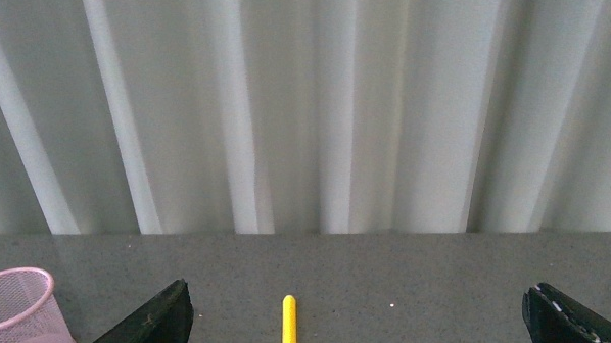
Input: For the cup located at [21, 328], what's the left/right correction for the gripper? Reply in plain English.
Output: For the fingers to line up with the cup located at [21, 328], the hand should shift 27.1 cm left.
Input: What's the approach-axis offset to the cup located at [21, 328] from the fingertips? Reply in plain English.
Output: To be level with the cup located at [21, 328], the gripper must still advance 17.6 cm.
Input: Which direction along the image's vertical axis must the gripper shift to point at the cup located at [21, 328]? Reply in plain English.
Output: For pointing at the cup located at [21, 328], the required shift in the wrist image is down.
